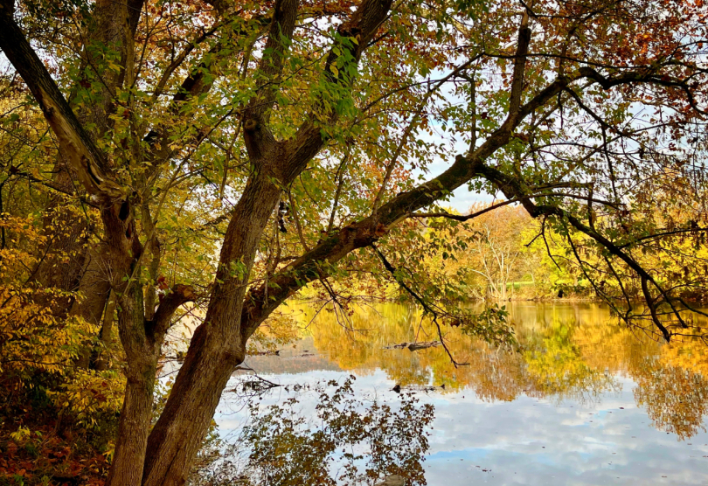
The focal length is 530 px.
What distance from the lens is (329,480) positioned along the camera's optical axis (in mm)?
7423

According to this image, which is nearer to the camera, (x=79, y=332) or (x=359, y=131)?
(x=359, y=131)

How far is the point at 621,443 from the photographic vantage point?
352 inches

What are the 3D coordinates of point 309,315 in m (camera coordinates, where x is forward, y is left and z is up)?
(22.95, 1.93, -3.19)

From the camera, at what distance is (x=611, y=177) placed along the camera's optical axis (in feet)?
17.4

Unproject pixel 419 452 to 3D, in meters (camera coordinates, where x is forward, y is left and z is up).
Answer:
(8.69, -1.09, -3.47)

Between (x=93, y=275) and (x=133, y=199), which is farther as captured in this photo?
(x=93, y=275)

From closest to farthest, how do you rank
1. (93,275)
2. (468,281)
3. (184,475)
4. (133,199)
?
(133,199) → (184,475) → (468,281) → (93,275)

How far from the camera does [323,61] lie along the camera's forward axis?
4.63 meters

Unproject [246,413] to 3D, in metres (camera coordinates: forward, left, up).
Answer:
(10.77, 2.21, -3.53)

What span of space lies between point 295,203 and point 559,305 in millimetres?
31976

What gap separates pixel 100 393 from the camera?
6.84 m

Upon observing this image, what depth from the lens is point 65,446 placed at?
659 cm

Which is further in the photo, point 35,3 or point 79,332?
point 79,332

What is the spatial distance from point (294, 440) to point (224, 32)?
6938mm

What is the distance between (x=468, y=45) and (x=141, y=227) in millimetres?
4082

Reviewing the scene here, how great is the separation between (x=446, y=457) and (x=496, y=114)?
5.51 m

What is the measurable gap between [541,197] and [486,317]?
1190 millimetres

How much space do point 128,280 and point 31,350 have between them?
3.44 meters

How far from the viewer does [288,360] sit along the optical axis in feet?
54.7

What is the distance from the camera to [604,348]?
16526mm

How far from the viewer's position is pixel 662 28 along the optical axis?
5430 mm

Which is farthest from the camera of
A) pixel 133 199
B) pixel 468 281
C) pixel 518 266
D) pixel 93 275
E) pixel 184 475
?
pixel 518 266
